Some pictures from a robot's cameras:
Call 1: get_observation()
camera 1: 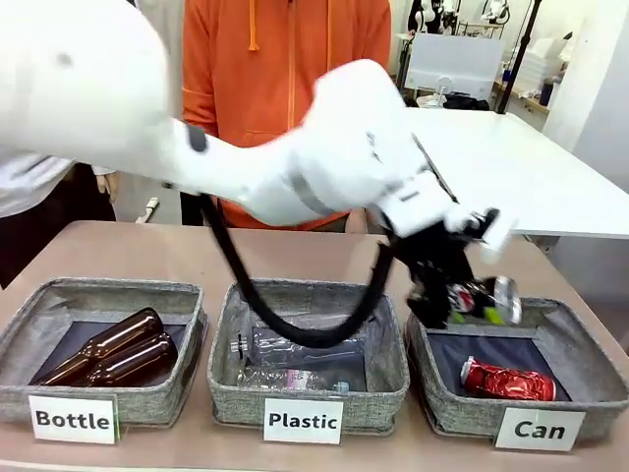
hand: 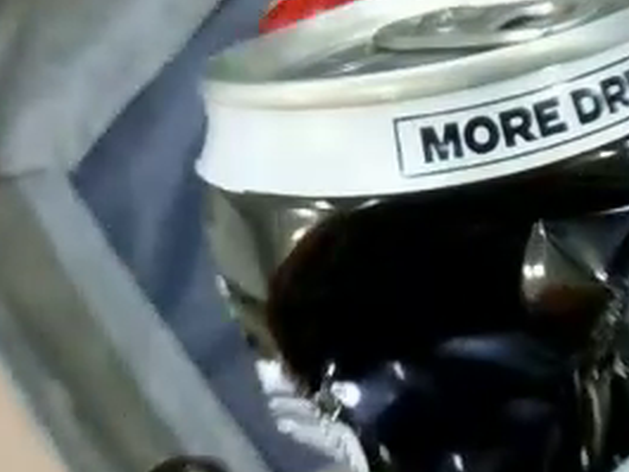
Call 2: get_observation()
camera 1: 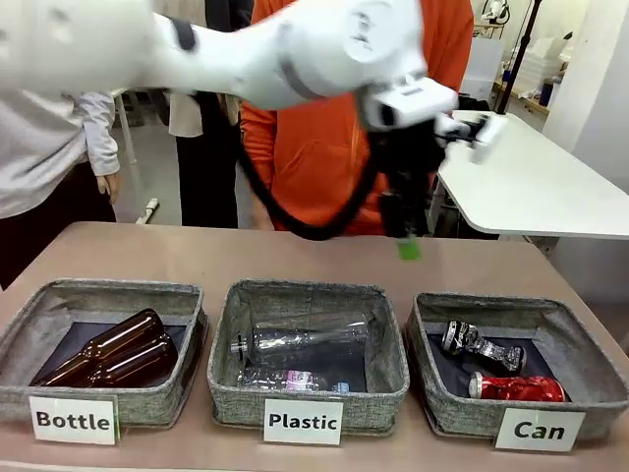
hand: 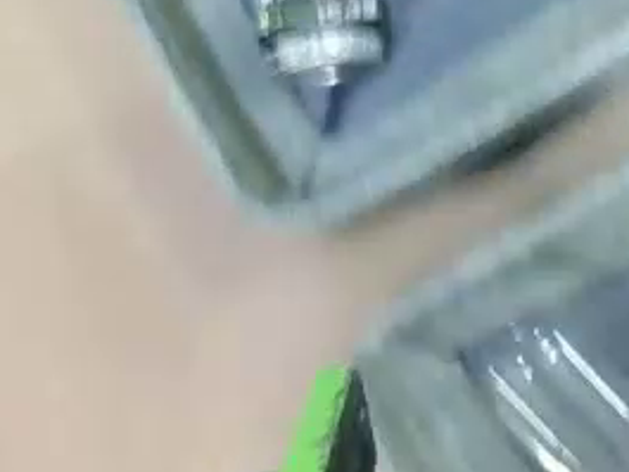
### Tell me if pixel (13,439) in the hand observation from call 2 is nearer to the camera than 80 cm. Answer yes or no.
yes

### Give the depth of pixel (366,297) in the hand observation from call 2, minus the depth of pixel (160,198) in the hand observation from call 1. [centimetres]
5.8 cm

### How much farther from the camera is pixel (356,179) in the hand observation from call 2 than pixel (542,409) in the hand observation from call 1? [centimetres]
29.9 cm

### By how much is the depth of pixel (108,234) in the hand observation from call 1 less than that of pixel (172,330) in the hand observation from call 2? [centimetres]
7.6 cm

